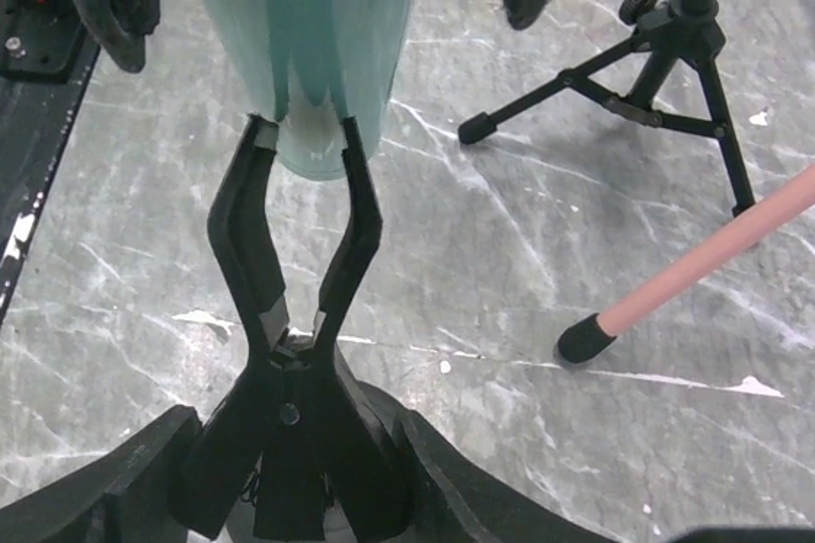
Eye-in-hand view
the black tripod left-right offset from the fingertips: right 0.186 metres
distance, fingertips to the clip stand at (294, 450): 0.028 metres
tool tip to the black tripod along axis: 0.242 metres
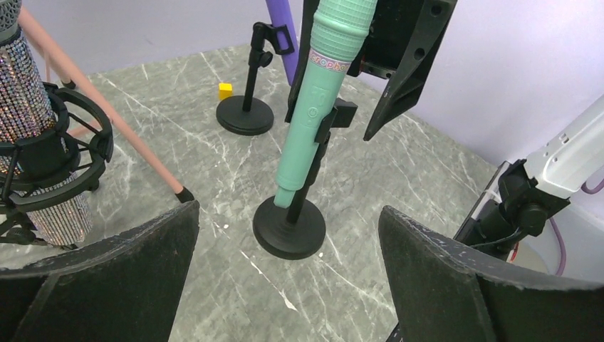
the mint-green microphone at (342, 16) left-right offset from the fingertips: right 0.035 metres
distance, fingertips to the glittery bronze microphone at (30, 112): 0.155 metres
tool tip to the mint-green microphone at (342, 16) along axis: 0.149 metres
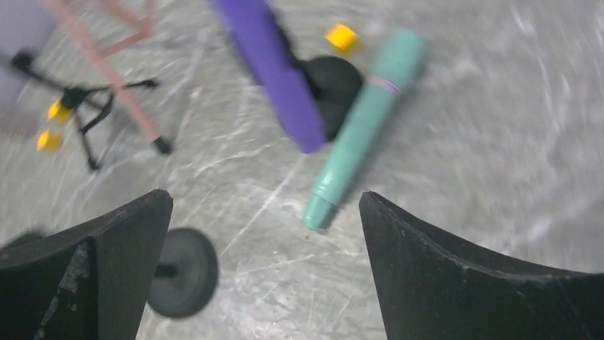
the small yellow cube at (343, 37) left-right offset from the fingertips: right 0.085 metres
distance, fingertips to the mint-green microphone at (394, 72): 0.264 metres
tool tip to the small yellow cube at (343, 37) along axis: 0.291 metres
